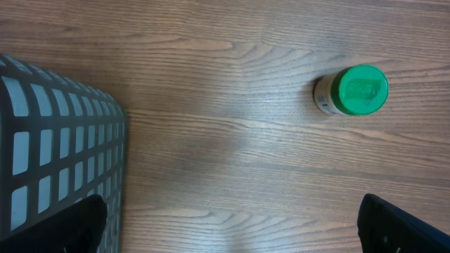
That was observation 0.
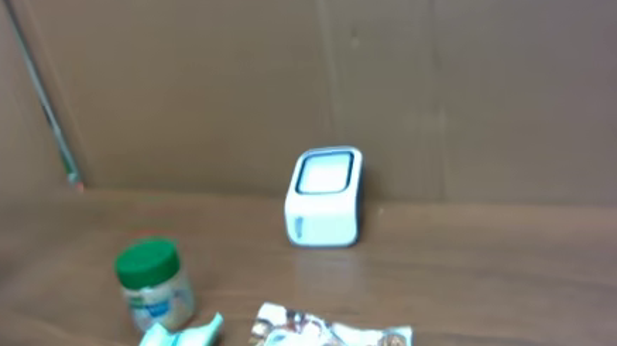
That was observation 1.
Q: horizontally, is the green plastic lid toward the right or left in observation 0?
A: Right.
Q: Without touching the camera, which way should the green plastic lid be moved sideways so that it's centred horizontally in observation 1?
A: Right.
